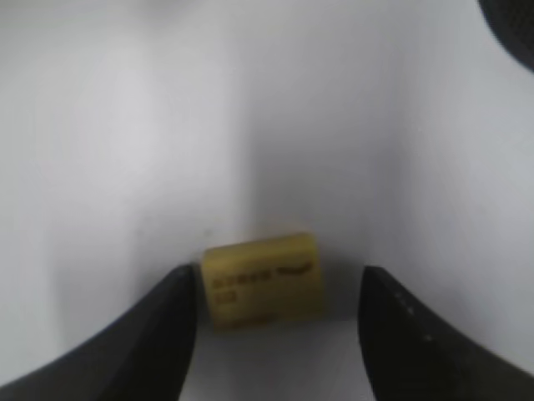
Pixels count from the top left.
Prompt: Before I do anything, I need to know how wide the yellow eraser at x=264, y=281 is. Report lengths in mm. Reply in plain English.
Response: The breadth of the yellow eraser at x=264, y=281 is about 23 millimeters.

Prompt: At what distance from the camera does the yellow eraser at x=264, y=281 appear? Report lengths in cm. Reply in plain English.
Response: The estimated depth of the yellow eraser at x=264, y=281 from the camera is 12 centimeters.

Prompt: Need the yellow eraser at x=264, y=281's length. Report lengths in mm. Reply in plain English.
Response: The actual length of the yellow eraser at x=264, y=281 is close to 33 millimeters.

